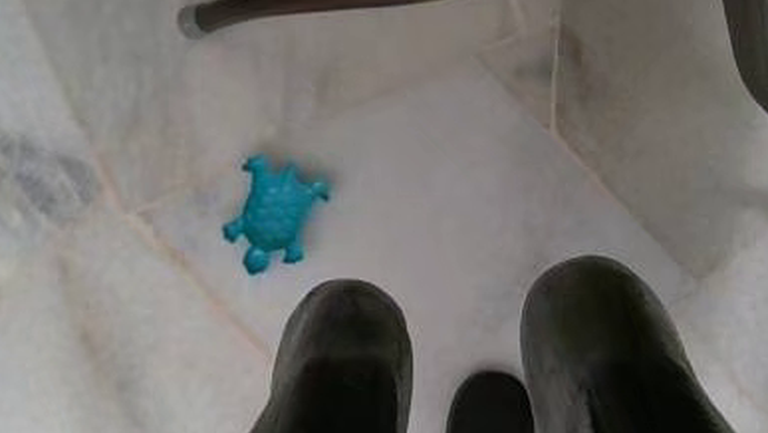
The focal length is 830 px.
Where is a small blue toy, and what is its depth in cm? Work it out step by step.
Pixel: (276, 207)
Opposite edges: (257, 273), (291, 163)
Size in the image = √((291 - 257)² + (273 - 163)²) = 115 px
Physical size ≈ 9.0 cm
Depth = focal length × physical size / size in the image = 830 × 9.0 / 115 = 65.0 cm
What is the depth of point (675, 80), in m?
0.655
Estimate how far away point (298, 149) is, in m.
0.653
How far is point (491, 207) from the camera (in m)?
0.652
